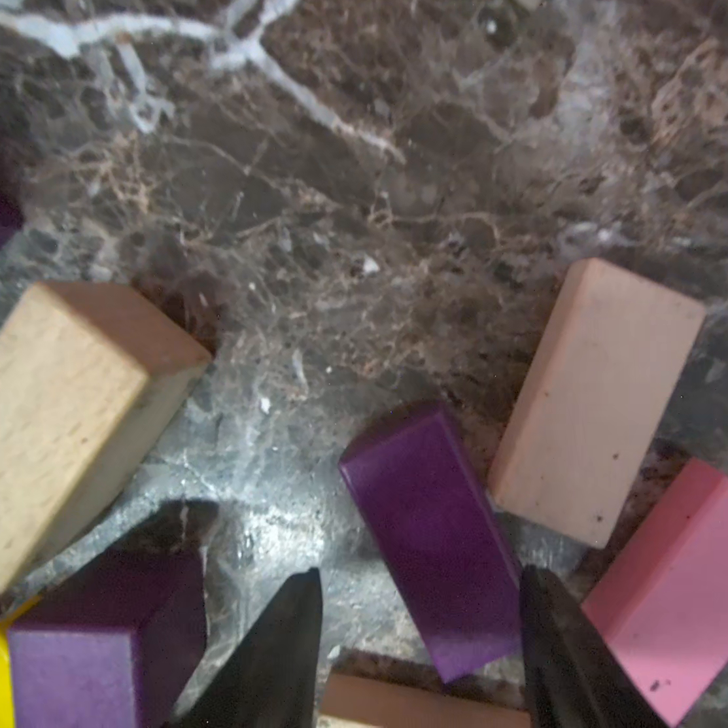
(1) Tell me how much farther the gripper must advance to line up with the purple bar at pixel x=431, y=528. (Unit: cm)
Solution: 1.1 centimetres
